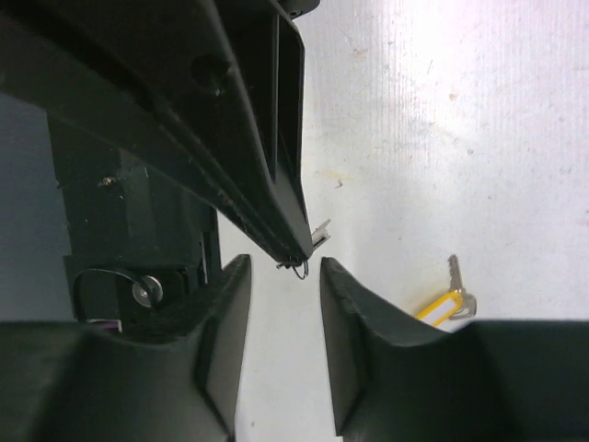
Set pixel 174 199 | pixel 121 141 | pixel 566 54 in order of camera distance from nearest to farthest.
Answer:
pixel 121 141, pixel 566 54, pixel 174 199

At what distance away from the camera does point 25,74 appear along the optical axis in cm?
6.5

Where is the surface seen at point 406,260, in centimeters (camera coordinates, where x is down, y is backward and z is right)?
(3.3, -29.4, 9.3)

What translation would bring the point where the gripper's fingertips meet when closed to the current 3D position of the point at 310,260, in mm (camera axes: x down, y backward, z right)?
(16, -160, 18)

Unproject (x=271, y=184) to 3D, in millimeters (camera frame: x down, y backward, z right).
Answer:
(-10, -103, -6)

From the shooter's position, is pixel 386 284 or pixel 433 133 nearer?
pixel 433 133

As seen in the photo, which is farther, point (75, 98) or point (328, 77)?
point (328, 77)

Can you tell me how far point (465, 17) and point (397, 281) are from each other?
20.5 cm

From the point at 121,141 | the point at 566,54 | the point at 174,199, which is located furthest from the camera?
the point at 174,199

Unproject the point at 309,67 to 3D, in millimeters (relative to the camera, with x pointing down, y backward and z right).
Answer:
(-120, -285, 14)

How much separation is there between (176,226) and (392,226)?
189mm

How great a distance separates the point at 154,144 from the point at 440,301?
25.8 centimetres

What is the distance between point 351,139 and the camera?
0.945 feet

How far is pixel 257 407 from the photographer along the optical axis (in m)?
0.340

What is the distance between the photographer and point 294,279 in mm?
315

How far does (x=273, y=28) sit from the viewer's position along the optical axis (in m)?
0.105

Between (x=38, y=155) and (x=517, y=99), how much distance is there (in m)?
0.414

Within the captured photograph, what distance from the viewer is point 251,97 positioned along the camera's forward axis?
108 millimetres

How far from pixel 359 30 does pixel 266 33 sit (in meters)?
0.201

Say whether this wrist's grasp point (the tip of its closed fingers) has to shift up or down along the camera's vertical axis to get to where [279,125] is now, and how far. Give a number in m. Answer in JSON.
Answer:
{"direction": "up", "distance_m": 0.052}

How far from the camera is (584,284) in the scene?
0.273m

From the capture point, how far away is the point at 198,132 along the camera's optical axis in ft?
0.279

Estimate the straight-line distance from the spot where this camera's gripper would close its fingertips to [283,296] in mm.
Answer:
176

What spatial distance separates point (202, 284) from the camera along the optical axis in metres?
0.334

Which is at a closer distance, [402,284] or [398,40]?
[398,40]

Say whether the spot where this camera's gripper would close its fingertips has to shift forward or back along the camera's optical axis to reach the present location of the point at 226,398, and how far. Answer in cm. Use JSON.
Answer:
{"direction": "back", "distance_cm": 5.0}

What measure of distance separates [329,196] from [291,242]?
18.1cm
